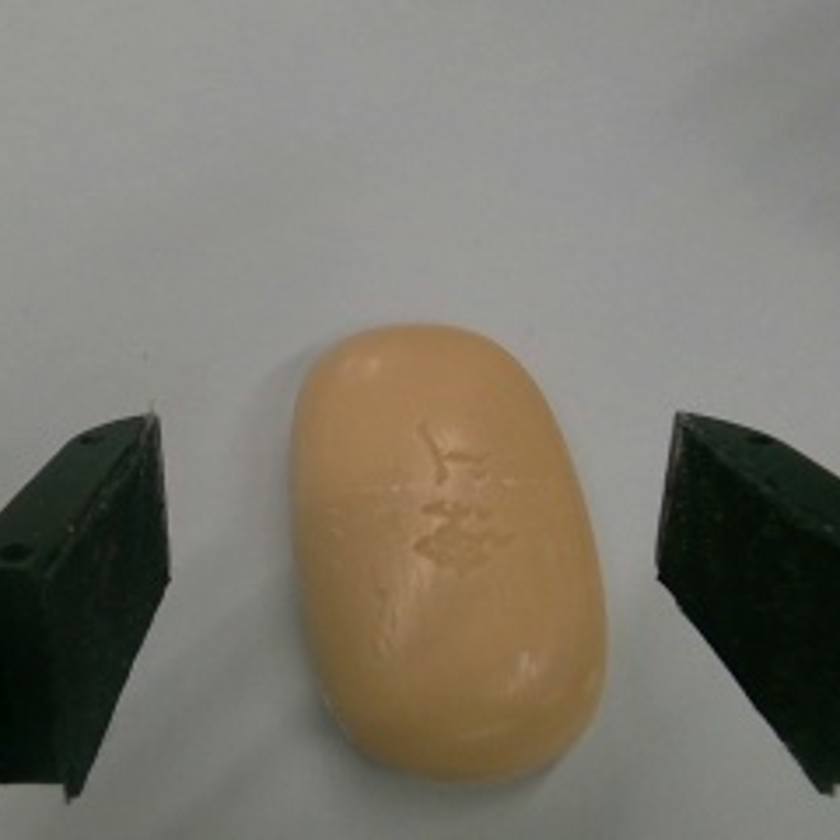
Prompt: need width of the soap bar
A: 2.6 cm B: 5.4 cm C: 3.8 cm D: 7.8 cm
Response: B: 5.4 cm

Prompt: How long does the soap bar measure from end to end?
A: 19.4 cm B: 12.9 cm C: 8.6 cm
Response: C: 8.6 cm

